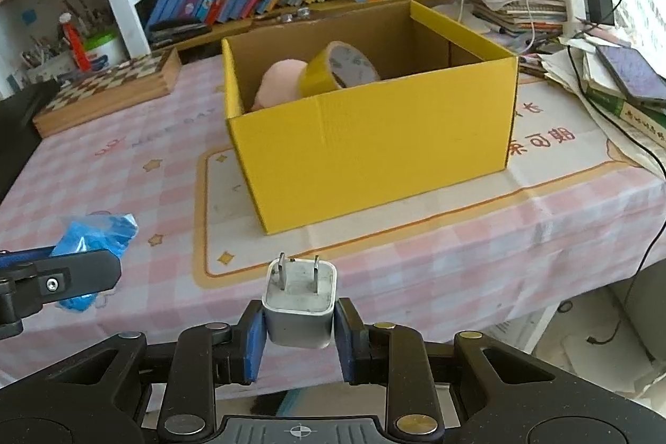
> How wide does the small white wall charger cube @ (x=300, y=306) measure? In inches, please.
0.9
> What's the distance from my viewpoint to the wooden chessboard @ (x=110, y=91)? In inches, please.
24.1
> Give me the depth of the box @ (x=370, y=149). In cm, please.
30.3
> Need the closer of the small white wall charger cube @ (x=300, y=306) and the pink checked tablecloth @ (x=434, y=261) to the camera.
small white wall charger cube
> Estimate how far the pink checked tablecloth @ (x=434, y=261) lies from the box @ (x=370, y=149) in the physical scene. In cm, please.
10.2
